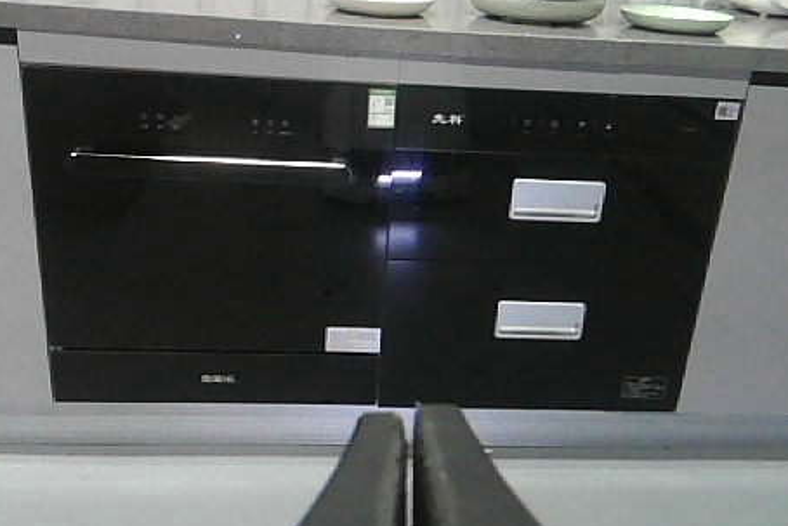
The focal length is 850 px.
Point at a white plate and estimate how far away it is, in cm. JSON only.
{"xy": [691, 21], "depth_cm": 146.1}
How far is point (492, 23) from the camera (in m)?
1.478
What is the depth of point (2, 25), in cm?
130.3
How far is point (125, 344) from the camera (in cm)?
153.5
